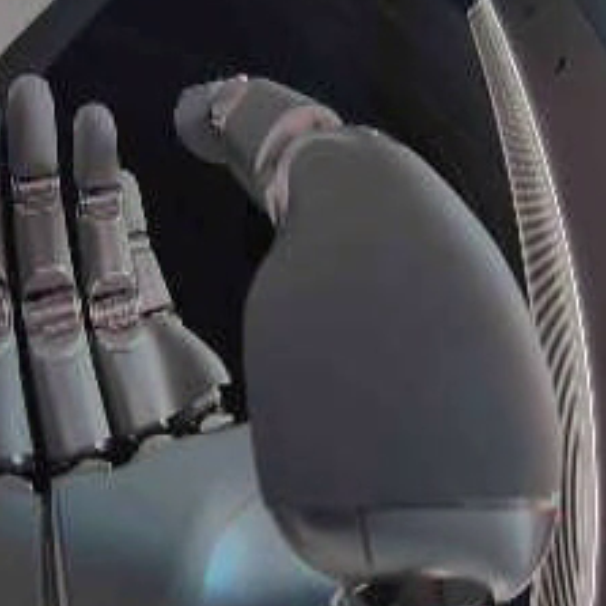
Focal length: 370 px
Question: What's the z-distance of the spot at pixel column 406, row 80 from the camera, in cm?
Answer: 134.0 cm

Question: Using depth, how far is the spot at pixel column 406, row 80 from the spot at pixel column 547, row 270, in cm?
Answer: 81.3 cm

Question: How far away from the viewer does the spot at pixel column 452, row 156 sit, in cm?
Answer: 137.8 cm

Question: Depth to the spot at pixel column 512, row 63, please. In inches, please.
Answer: 67.4 in

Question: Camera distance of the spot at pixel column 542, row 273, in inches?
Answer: 50.0 in

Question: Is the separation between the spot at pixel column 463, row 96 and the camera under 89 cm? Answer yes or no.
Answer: no

